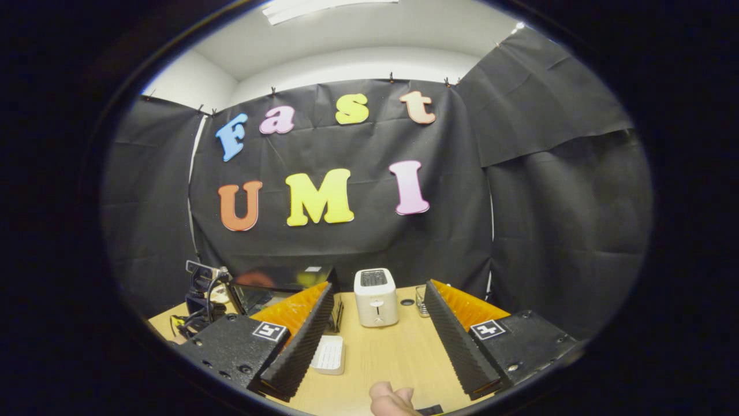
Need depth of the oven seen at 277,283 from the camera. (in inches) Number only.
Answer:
18
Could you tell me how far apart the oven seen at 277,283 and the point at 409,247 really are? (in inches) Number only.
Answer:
25
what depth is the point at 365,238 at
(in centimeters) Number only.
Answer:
90
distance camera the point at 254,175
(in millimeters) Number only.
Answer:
886
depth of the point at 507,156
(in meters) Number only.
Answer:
0.67
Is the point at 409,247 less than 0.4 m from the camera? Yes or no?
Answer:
No
